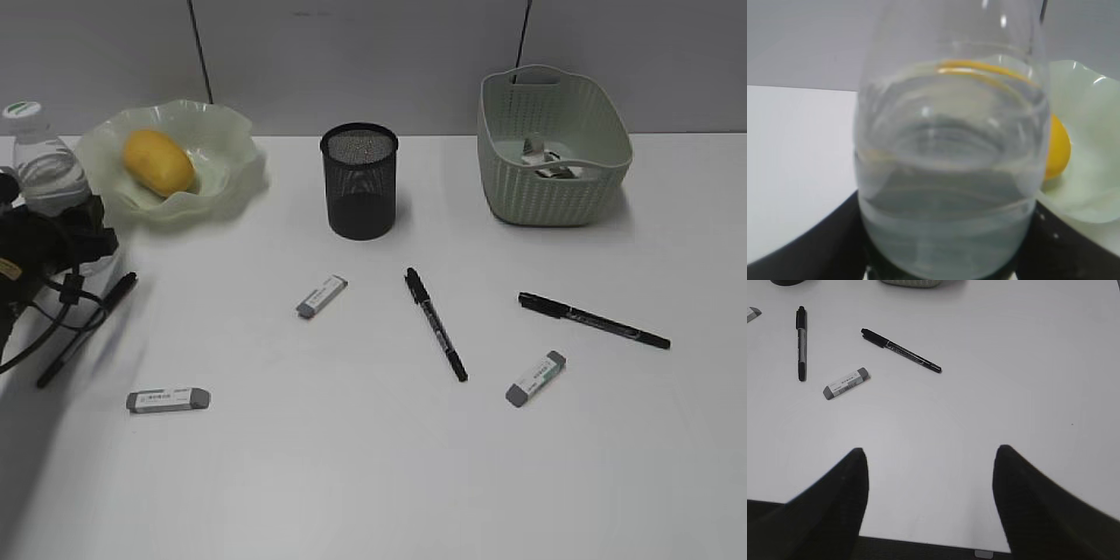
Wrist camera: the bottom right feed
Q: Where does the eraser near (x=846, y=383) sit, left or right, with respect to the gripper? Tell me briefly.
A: It's left for the eraser near (x=846, y=383).
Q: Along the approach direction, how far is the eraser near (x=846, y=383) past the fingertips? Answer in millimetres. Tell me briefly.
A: Around 270 mm to go.
